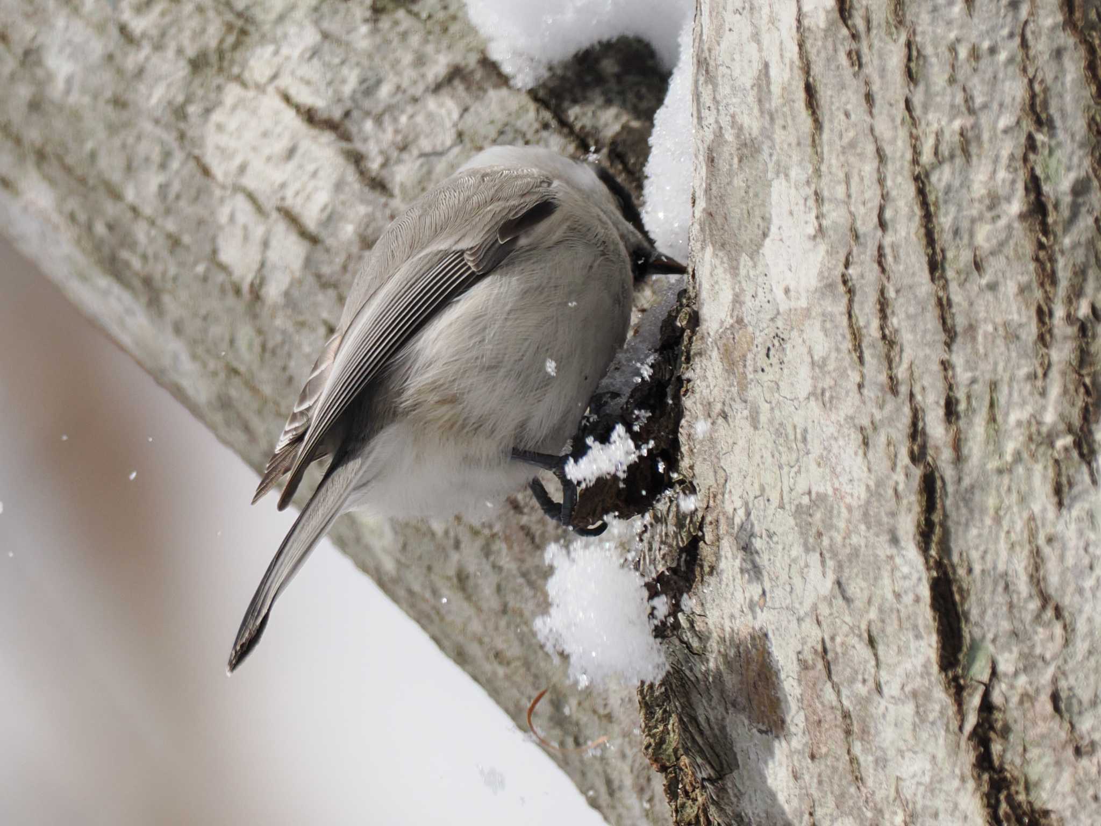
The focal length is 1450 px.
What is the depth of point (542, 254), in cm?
23.9
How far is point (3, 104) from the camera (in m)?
0.290
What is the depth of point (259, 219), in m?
0.264
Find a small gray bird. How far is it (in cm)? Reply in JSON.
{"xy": [463, 354], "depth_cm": 23.3}
